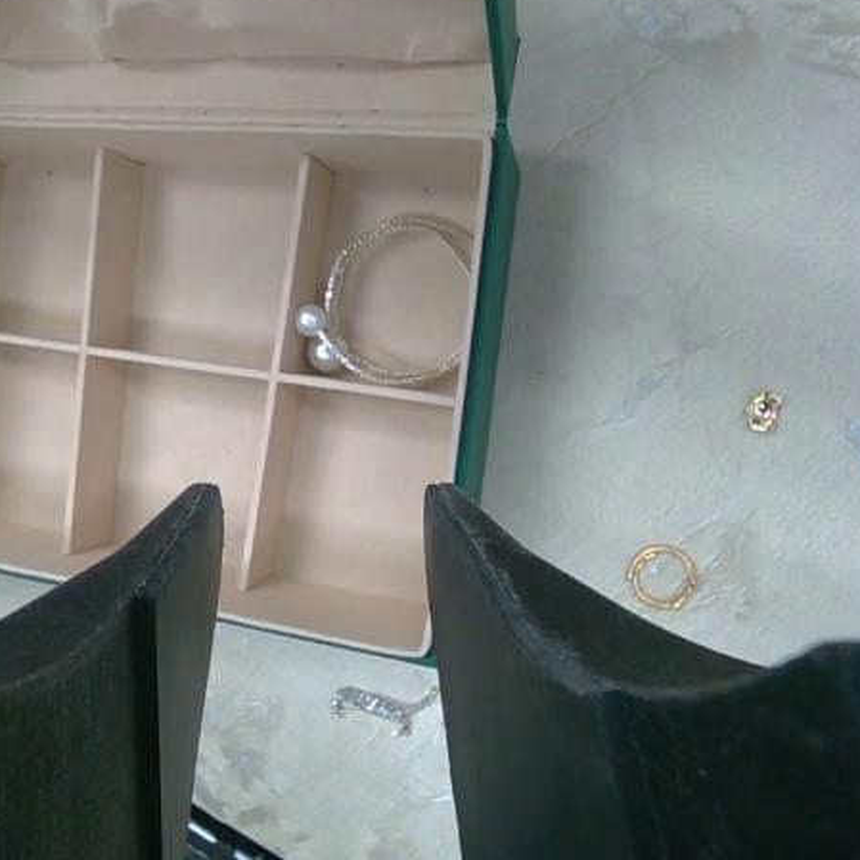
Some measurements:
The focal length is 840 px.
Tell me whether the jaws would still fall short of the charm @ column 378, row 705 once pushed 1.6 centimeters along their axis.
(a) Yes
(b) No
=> a
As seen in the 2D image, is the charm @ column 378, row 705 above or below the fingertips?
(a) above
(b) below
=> b
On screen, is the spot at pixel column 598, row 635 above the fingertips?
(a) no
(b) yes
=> a
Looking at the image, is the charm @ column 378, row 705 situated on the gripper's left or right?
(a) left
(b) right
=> b
